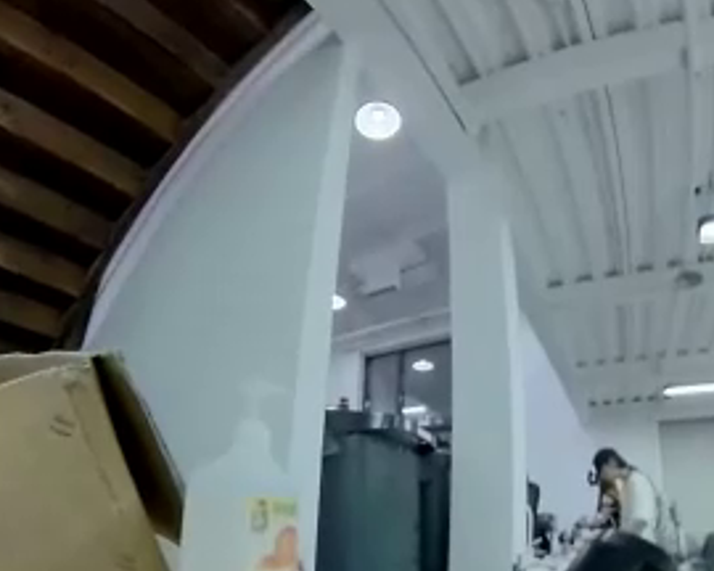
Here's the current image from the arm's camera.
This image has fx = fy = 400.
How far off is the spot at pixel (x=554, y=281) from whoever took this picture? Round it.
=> 11 feet
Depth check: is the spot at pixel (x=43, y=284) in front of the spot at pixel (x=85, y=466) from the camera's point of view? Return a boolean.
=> False
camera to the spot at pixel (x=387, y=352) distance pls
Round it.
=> 24 feet
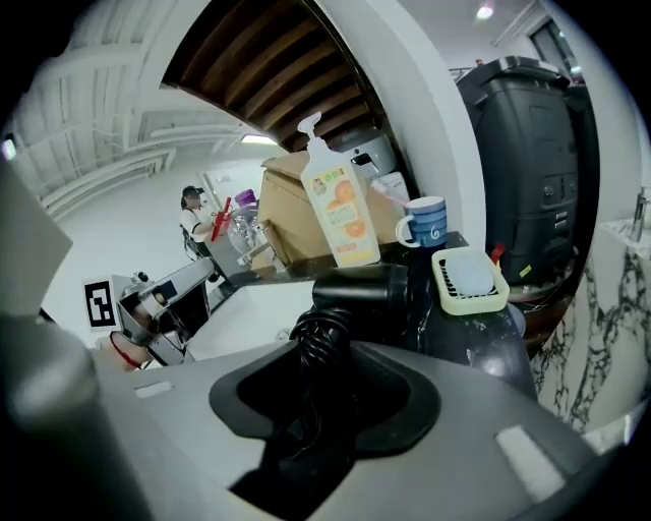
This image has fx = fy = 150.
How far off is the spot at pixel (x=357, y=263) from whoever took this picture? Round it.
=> 1 foot
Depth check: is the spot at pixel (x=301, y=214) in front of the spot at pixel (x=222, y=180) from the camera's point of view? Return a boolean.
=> True
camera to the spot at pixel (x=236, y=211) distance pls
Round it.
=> 2 feet
